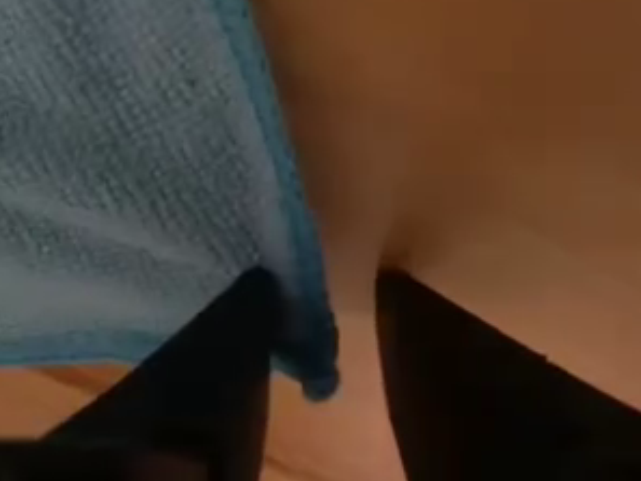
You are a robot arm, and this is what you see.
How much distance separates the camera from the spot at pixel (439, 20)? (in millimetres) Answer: around 78 mm
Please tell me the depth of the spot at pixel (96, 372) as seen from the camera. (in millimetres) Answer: around 127 mm
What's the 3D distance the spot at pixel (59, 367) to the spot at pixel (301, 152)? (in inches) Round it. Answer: around 3 in
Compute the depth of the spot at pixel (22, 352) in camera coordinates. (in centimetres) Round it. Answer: around 12 cm
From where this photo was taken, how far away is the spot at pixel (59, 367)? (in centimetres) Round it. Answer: around 13 cm
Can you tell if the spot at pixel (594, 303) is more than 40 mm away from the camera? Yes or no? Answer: yes
